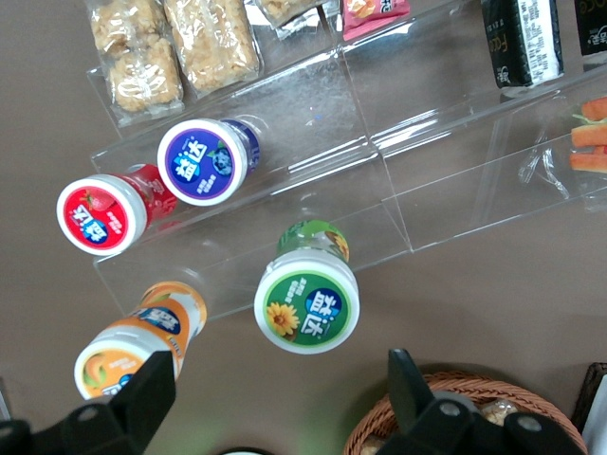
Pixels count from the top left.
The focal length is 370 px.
Tell me how wide the green gum is. (in m) Digits only. 0.054
Which one is deeper in the image, the green gum or the blue-lidded bottle @ (x=205, y=159)? blue-lidded bottle
Distance, the orange-lidded bottle @ (x=133, y=352) to the blue-lidded bottle @ (x=205, y=159)? (in m) Digits only. 0.120
Along the viewing direction, how far away is the orange-lidded bottle @ (x=133, y=352)? (in m) Digits only. 0.202
